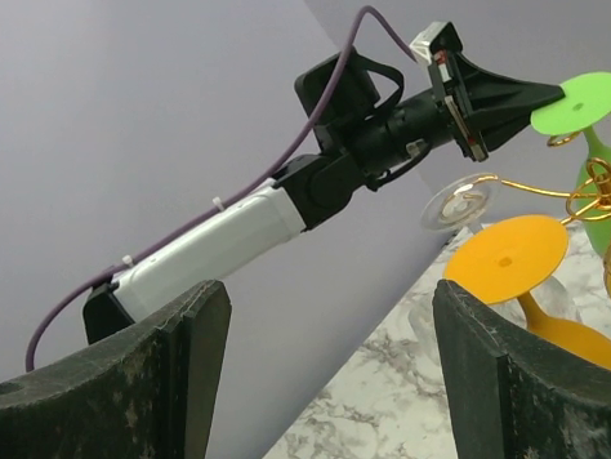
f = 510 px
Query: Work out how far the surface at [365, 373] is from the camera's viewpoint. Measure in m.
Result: The depth is 0.875 m.
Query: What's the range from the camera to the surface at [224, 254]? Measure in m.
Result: That's 0.481 m.
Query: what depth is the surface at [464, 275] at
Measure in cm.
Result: 28.9 cm or so.
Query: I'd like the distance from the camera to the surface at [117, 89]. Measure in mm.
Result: Approximately 810 mm.
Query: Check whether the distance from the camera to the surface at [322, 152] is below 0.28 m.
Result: no
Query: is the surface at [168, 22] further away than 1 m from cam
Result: no
